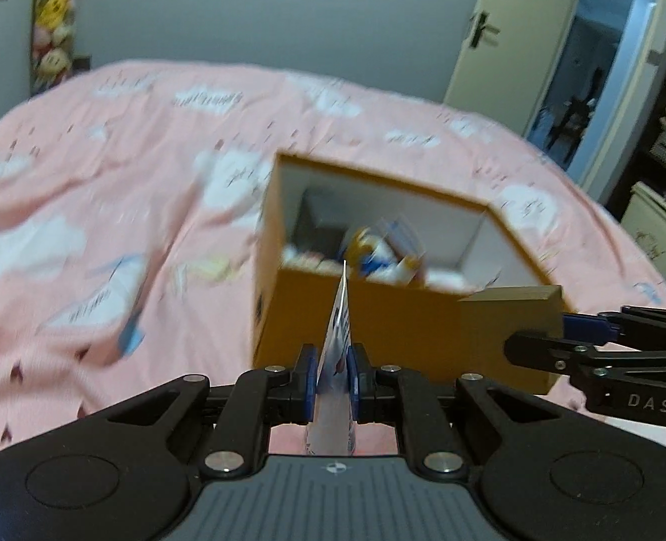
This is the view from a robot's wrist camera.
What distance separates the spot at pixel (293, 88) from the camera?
approximately 0.887 metres
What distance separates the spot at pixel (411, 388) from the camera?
approximately 0.094 metres
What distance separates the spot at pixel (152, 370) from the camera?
approximately 0.266 metres
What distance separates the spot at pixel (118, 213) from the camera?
approximately 0.364 metres
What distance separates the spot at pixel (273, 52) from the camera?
approximately 1.861 metres
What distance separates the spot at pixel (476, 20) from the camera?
approximately 1.794 metres
